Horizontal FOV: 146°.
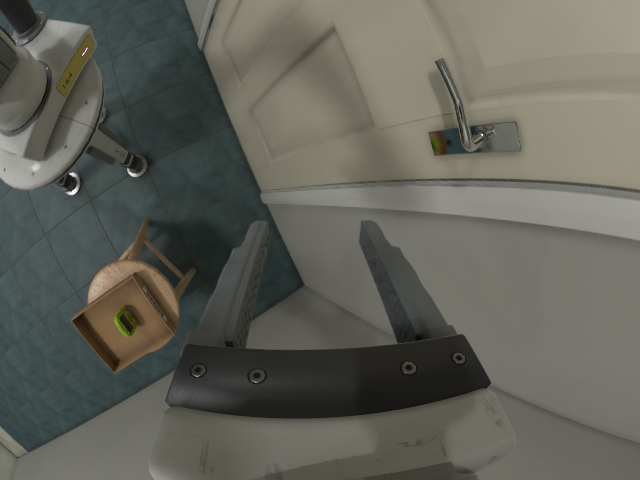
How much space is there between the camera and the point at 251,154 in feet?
3.39

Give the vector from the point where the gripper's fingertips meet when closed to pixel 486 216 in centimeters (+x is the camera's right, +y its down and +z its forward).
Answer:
(26.1, -3.1, 16.1)

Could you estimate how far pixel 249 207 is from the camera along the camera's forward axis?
1.15 meters

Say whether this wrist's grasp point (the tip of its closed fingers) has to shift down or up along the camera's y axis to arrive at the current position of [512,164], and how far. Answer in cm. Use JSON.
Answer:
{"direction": "up", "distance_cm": 9.9}

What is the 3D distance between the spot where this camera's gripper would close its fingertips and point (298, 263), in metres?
1.10

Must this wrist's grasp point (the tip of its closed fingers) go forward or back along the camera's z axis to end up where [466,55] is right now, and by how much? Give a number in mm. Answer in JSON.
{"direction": "forward", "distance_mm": 69}

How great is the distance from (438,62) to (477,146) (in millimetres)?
118

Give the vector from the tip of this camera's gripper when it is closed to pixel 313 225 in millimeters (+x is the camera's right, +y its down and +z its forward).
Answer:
(-19, -46, 719)

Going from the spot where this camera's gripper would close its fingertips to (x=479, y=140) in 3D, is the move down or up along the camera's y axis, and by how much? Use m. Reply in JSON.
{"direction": "up", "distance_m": 0.126}

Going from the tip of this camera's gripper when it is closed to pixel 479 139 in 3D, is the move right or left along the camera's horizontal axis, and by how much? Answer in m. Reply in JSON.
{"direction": "right", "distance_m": 0.215}

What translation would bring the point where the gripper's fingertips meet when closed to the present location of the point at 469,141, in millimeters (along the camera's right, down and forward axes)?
(187, -115, 86)

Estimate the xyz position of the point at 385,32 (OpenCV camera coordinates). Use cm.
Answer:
(10.5, -33.4, 29.9)

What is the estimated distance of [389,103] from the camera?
1.261 ft

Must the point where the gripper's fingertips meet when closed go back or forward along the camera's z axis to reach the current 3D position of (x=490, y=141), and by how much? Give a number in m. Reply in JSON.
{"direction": "forward", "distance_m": 0.106}

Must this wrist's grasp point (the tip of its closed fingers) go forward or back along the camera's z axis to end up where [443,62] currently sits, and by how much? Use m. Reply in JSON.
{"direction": "forward", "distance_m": 0.054}

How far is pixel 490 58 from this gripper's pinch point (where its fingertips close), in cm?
32.2

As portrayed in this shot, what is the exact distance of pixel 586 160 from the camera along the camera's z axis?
0.17 m

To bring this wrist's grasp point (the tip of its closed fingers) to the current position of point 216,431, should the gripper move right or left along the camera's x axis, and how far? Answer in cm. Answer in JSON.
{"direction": "left", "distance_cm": 1.7}
